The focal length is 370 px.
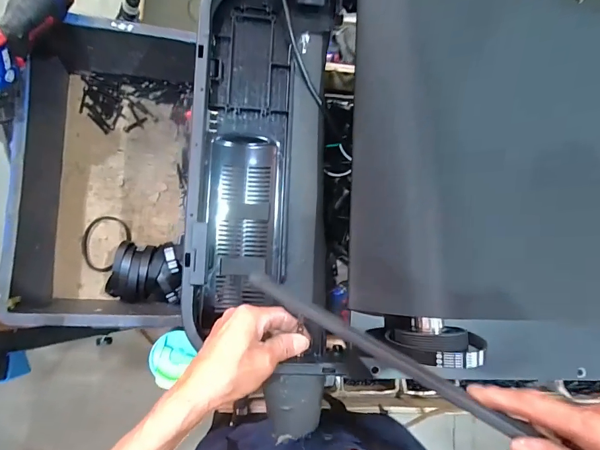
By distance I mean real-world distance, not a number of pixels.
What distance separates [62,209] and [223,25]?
0.462 m

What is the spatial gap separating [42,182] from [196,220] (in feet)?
1.245

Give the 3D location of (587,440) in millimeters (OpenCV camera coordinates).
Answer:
(194, 146, 261)

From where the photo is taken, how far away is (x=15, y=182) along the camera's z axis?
1.717 ft

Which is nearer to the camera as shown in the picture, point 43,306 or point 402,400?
point 43,306

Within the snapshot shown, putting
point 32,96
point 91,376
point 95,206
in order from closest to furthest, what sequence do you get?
point 32,96
point 95,206
point 91,376

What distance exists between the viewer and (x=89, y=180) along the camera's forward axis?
0.695 meters

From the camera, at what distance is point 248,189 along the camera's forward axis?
18.37 inches

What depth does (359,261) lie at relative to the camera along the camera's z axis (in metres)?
0.423

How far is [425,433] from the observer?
57.41 inches

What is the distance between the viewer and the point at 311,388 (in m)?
0.464

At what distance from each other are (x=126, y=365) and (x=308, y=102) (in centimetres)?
106.4

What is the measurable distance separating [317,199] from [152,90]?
1.526 feet

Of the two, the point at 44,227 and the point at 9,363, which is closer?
the point at 9,363

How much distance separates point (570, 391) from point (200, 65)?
95.9 centimetres

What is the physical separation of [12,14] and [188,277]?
0.432 metres

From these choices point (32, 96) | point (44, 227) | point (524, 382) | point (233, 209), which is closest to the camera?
point (233, 209)

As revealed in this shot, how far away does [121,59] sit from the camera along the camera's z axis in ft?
2.184

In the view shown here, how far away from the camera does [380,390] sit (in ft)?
2.439

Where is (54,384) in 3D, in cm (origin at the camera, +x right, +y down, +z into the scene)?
(-78.9, 51.3, 113.7)

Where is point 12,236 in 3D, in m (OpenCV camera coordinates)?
(-0.421, 0.017, 0.521)

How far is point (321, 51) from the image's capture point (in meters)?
0.509

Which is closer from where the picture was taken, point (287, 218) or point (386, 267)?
point (386, 267)
